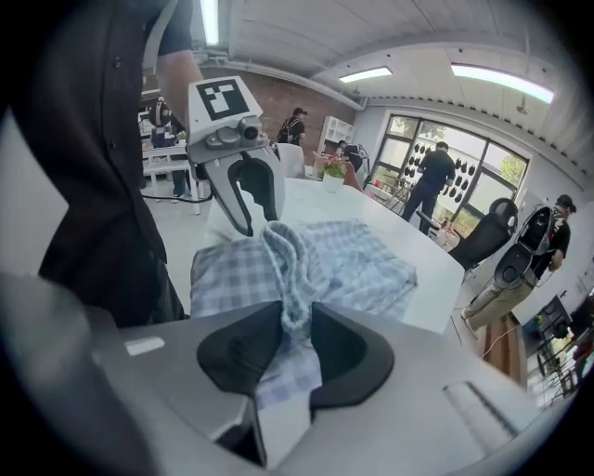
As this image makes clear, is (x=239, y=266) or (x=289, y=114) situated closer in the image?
(x=239, y=266)

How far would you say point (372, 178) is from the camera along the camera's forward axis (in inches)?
151.68

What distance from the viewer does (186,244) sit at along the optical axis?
3.624 ft

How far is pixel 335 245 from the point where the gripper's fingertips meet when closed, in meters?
0.154

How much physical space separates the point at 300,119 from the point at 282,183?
3084 mm

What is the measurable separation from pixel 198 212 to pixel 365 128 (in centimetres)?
476.5

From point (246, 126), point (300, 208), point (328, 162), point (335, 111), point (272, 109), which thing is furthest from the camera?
point (335, 111)

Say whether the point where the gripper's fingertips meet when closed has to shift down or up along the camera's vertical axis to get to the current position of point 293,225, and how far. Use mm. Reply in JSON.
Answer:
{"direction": "up", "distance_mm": 70}

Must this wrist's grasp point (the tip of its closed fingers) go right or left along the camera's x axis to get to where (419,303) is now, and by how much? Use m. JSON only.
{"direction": "right", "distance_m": 0.209}

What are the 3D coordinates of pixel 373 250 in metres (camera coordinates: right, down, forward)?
(0.141, 0.032, 0.252)

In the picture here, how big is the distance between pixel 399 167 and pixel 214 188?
434.1cm

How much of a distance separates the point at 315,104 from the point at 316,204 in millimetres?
4351

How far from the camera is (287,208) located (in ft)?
1.135

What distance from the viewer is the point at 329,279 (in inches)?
6.94

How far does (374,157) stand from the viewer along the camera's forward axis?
355.6 cm

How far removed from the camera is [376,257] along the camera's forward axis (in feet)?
0.783

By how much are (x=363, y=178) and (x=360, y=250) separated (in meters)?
4.336

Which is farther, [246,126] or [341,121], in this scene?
[341,121]

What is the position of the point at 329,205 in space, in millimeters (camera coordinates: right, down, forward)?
(92, -88, 432)

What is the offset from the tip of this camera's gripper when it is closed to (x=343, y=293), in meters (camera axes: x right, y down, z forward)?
(0.062, 0.023, 0.061)

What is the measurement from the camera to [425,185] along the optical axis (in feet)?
4.948

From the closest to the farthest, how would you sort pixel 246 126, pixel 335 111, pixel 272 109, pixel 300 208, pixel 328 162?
pixel 246 126 → pixel 300 208 → pixel 328 162 → pixel 272 109 → pixel 335 111

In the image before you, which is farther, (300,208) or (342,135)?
(342,135)

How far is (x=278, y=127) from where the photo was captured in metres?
3.126

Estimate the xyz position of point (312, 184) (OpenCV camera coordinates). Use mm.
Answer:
(52, -222, 608)

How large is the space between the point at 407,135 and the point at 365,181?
1.763m

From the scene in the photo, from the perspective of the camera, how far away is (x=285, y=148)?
4.135 feet
